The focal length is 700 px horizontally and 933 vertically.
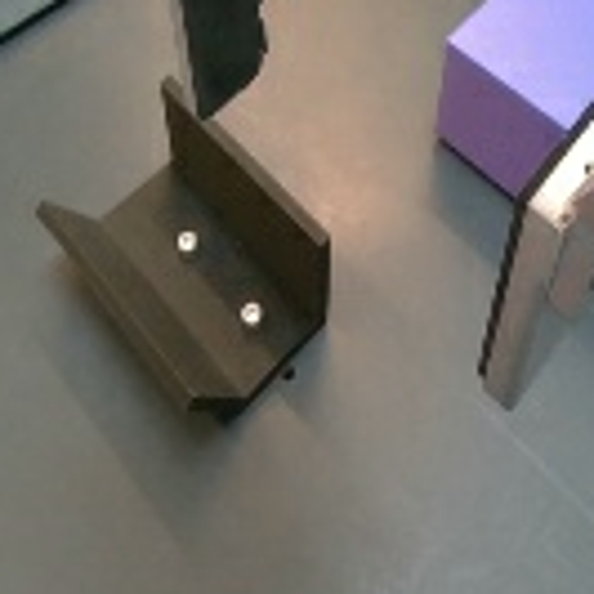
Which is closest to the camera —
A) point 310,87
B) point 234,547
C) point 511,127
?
point 234,547

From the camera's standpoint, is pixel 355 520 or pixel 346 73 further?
pixel 346 73

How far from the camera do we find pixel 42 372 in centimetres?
35.1

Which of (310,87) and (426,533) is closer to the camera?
(426,533)

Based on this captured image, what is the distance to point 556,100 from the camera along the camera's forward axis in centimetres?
35.6

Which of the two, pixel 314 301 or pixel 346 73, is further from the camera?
pixel 346 73

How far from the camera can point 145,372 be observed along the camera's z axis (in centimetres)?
35.0

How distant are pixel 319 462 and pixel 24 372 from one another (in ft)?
0.499

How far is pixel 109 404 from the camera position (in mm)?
341

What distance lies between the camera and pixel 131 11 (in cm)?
48.5

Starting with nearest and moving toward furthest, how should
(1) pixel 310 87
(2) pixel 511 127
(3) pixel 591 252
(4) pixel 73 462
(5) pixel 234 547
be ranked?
1. (3) pixel 591 252
2. (5) pixel 234 547
3. (4) pixel 73 462
4. (2) pixel 511 127
5. (1) pixel 310 87

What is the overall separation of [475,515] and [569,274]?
218 millimetres

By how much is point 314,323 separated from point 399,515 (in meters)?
0.085

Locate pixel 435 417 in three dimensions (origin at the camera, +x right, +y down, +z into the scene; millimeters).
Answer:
(67, 44, 334)

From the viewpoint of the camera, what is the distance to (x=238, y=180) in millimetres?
353

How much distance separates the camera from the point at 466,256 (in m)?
0.379

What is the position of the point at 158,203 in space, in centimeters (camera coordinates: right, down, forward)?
(-7.6, -3.9, 39.2)

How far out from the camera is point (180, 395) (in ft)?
0.989

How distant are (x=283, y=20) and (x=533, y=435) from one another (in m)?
0.271

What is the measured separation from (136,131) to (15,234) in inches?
3.35

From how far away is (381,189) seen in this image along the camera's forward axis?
404mm

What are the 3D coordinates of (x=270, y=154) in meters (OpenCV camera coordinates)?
(-0.015, -0.063, 0.419)

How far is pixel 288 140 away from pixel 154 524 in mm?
195
